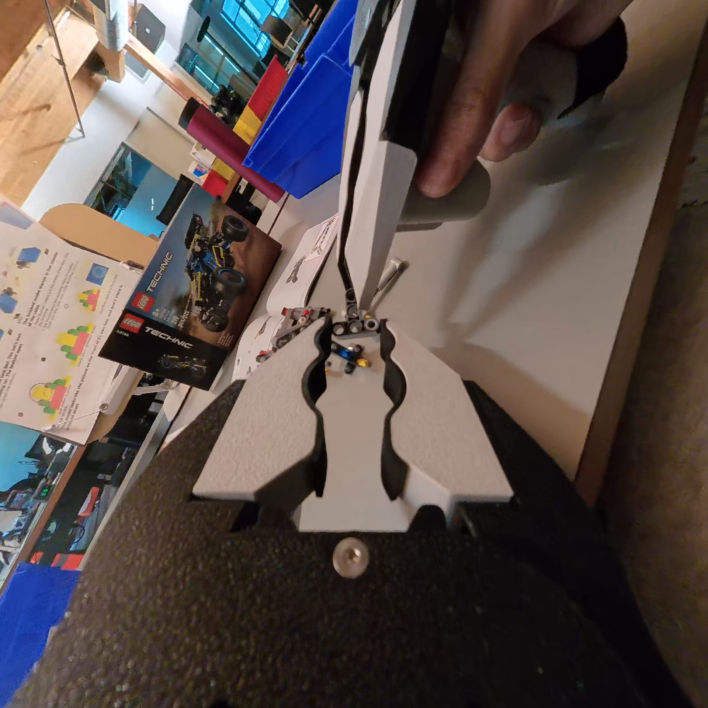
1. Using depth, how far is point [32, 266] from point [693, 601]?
722 mm
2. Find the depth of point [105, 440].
1586 mm
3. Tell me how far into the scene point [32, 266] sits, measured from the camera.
455 mm
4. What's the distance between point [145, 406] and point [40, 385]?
1361 mm
